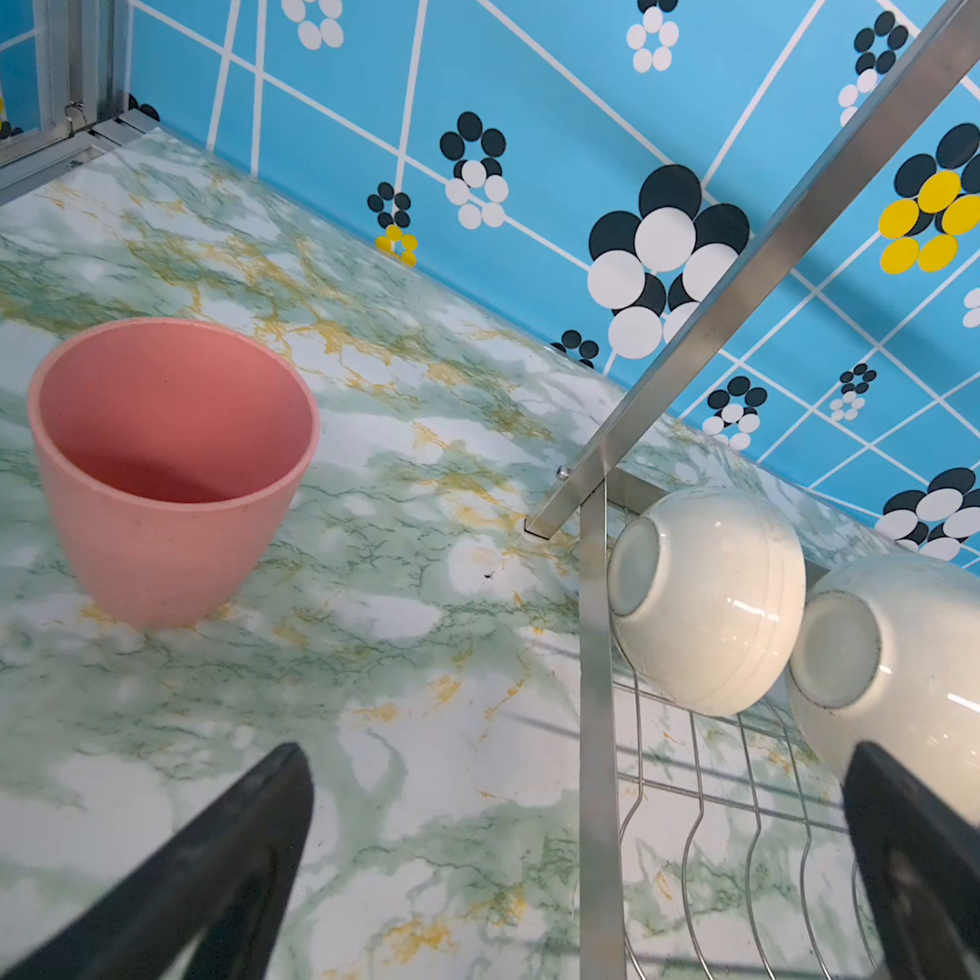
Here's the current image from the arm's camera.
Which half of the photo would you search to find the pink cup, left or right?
left
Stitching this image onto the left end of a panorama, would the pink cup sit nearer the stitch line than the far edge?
no
